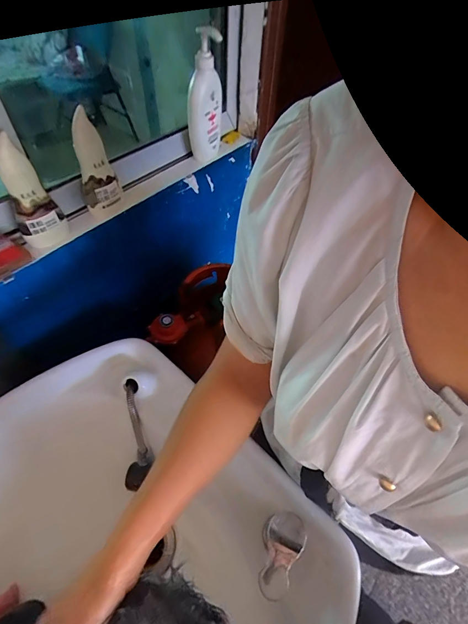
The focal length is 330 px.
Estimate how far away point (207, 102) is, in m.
0.681
